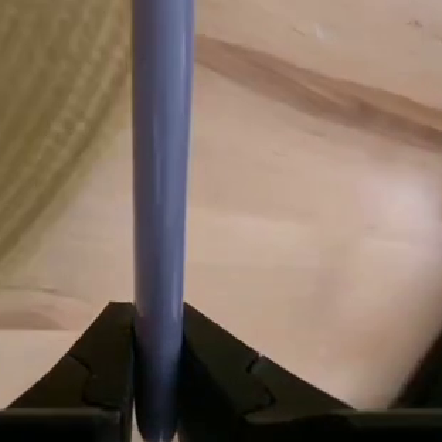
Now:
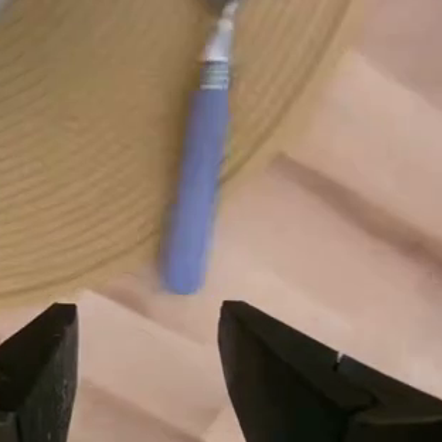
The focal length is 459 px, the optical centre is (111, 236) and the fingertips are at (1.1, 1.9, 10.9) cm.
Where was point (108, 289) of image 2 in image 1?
out of view
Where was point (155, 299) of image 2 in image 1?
[59, 303]
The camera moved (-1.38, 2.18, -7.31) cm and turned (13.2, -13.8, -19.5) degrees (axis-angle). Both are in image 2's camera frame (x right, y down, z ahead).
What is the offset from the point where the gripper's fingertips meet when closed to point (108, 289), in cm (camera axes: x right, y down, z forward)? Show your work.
In image 1: out of view, so can't triangulate
Depth ~ 20.2 cm
Right of the camera = (x - centre x) * depth / focal length = (108 - 111) * 20.2 / 459 = -0.1 cm
Down from the camera = (y - centre y) * depth / focal length = (289 - 236) * 20.2 / 459 = 2.3 cm
From the fingertips = (right, down, depth) - fingertips = (-0.1, 2.3, 20.2) - (1.1, 1.9, 10.9) = (-1.2, 0.4, 9.3) cm
Between the fingers? no
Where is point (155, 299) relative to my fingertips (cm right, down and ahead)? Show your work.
In image 1: (59, 303)
Lens distortion: small
Without the rotation = (59, 303) rotated by (-13.2, 13.8, 19.5) degrees = (129, 411)
Shift in y = 411 - 299 = 112 px
Pixels from centre = 411 - 236 = 175 px
Depth = (focal length * move down - pixels from centre * move ahead) / shift = (459 * 2.18 - 175 * (-7.31)) / 112 = (1000.62 - (-1279.25)) / 112 = 2279.87 / 112 = 20.4 cm
Right of the camera = (x - centre x) * depth / focal length = (155 - 111) * 20.4 / 459 = 2.0 cm
Down from the camera = (y - centre y) * depth / focal length = (299 - 236) * 20.4 / 459 = 2.8 cm
From the fingertips = (right, down, depth) - fingertips = (2.0, 2.8, 20.4) - (1.1, 1.9, 10.9) = (0.9, 0.9, 9.5) cm
Between the fingers? no
